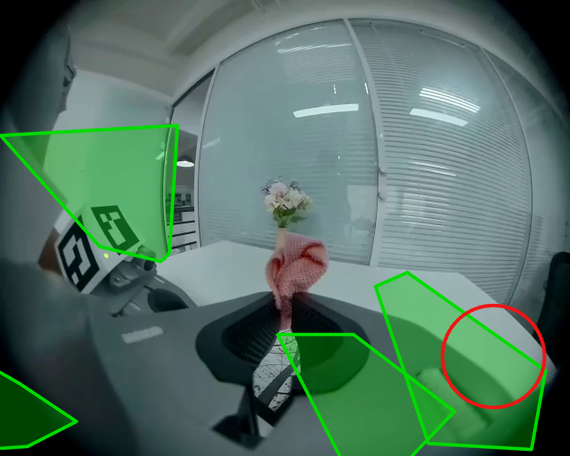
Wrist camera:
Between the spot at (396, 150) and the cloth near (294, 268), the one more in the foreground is the cloth near (294, 268).
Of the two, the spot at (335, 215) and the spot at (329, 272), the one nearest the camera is the spot at (329, 272).
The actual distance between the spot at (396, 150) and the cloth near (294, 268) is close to 58 centimetres.
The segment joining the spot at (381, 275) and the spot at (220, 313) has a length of 51 centimetres.
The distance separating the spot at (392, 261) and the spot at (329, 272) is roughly 27 centimetres.
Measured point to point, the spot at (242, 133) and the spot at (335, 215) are 66 centimetres apart.
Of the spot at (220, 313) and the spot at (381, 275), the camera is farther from the spot at (381, 275).
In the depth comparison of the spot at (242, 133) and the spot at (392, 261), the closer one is the spot at (392, 261).
